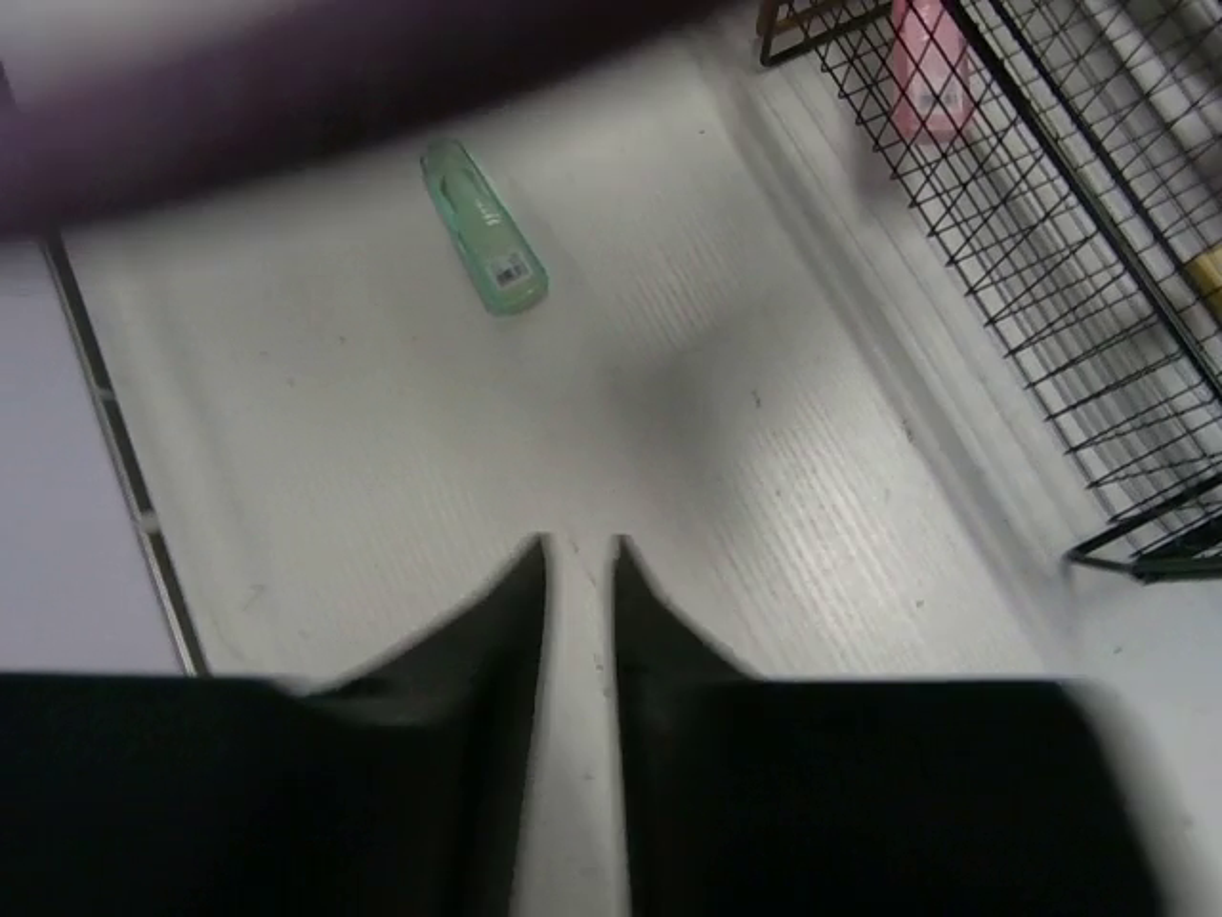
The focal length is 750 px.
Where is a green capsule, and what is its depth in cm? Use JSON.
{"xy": [484, 226], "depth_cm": 31.3}
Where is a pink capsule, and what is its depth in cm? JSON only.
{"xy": [930, 86], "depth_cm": 29.2}
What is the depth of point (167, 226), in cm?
33.8
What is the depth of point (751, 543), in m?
0.29
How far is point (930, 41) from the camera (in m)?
0.28
